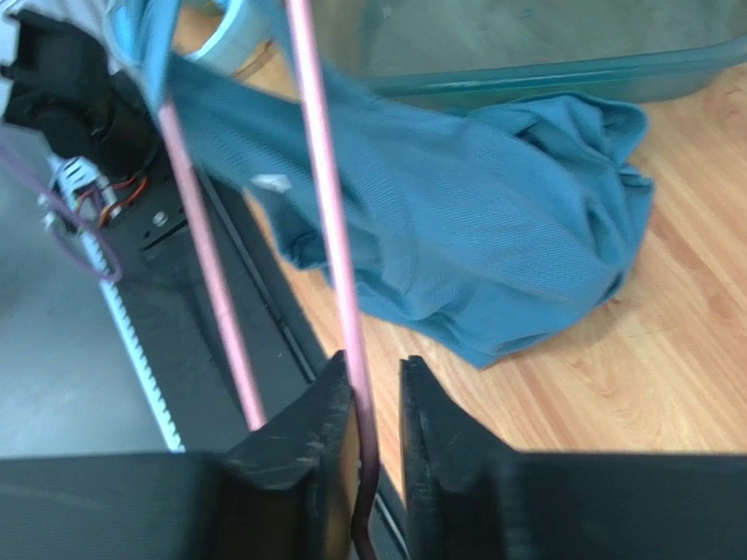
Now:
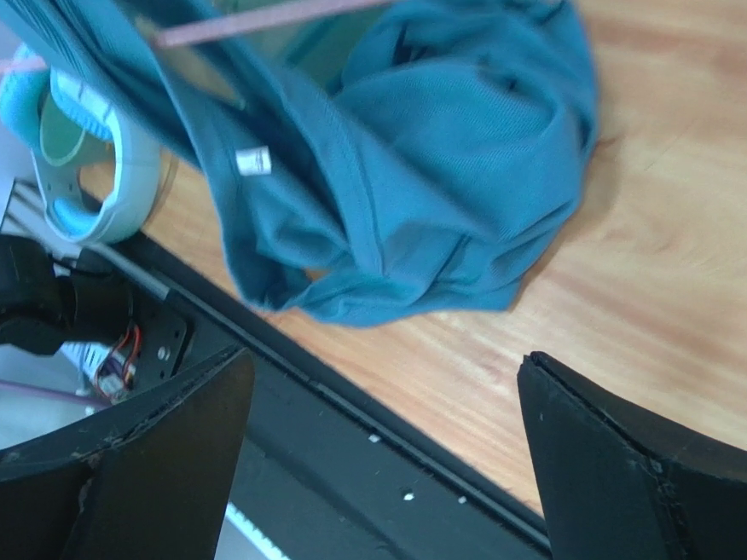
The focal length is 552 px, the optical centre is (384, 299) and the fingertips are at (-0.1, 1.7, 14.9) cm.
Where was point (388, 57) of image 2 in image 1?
[515, 129]
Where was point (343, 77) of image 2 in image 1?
[471, 114]
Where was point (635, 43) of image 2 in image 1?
[673, 247]
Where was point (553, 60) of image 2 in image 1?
[620, 219]
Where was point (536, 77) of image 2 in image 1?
[609, 223]
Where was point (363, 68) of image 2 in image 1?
[492, 121]
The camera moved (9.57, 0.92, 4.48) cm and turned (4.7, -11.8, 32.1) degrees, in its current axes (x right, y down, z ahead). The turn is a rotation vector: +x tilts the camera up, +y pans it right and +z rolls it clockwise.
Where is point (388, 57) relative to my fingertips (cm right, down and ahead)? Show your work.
Same point in image 1: (515, 129)
Lens distortion: small
Corrected for the turn = (515, 129) rotated by (-4.7, 11.8, -32.1) degrees = (527, 92)
Shift in x = 527 − 388 = 139 px
Pixels from centre = 527 − 384 = 143 px
Depth = (focal length × move right − pixels from centre × move ahead) / shift = (552 × 9.57 − 143 × 4.48) / 139 = (5282.64 − 640.64) / 139 = 4642 / 139 = 33.4 cm
Right of the camera ≈ 0.3 cm
Down from the camera ≈ -14.8 cm
From the fingertips = (right, down, depth) − fingertips = (0.3, -14.8, 33.4) − (-0.1, 1.7, 14.9) = (0.4, -16.5, 18.5) cm
Would closing now pinch that exact spot? no
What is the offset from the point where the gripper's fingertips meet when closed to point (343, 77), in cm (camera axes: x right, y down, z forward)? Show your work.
Same point in image 1: (471, 114)
Lens distortion: small
Corrected for the turn = (471, 114) rotated by (-4.7, 11.8, -32.1) degrees = (480, 107)
Shift in x = 480 − 343 = 137 px
Pixels from centre = 480 − 384 = 96 px
Depth = (focal length × move right − pixels from centre × move ahead) / shift = (552 × 9.57 − 96 × 4.48) / 137 = (5282.64 − 430.08) / 137 = 4852.56 / 137 = 35.4 cm
Right of the camera = (x − centre x) × depth / focal length = (343 − 384) × 35.4 / 552 = -2.6 cm
Down from the camera = (y − centre y) × depth / focal length = (77 − 299) × 35.4 / 552 = -14.2 cm
From the fingertips = (right, down, depth) − fingertips = (-2.6, -14.2, 35.4) − (-0.1, 1.7, 14.9) = (-2.5, -15.9, 20.5) cm
Would closing now pinch that exact spot? no
